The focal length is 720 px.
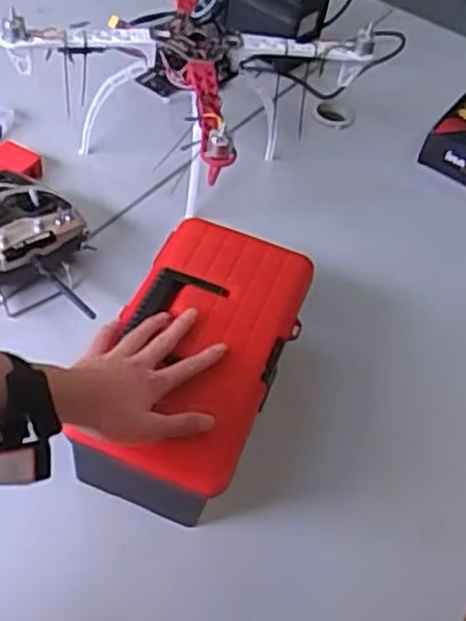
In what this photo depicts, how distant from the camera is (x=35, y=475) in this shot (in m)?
0.508

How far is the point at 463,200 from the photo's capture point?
43.24 inches

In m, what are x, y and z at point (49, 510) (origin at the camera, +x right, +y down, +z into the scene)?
(-0.179, 0.195, 0.683)

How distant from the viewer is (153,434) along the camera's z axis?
0.591 m

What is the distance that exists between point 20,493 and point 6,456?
0.215 m

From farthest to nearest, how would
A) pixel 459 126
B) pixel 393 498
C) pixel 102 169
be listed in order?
pixel 459 126 → pixel 102 169 → pixel 393 498

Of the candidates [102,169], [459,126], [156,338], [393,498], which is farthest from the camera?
[459,126]

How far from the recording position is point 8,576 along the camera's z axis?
648 mm

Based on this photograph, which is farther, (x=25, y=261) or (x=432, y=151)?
(x=432, y=151)

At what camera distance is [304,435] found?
78.4 centimetres

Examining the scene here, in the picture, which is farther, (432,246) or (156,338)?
(432,246)

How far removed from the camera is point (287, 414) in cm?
79.3

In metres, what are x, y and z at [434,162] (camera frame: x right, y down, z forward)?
(0.296, -0.217, 1.123)

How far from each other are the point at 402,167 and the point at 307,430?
51.3 centimetres

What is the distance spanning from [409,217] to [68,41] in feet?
1.731

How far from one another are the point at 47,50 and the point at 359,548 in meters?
0.679

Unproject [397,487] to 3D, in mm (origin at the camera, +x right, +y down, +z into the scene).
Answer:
(169, 184, 758)

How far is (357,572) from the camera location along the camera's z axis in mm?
683

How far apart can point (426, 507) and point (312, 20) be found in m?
0.807

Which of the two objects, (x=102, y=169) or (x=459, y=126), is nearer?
(x=102, y=169)

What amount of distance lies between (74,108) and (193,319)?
475 millimetres

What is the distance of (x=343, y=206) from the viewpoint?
1083 millimetres

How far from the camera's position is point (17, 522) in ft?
2.199
